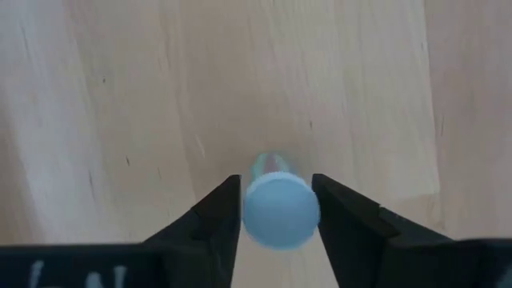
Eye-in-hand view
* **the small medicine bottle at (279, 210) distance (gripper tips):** 26 mm
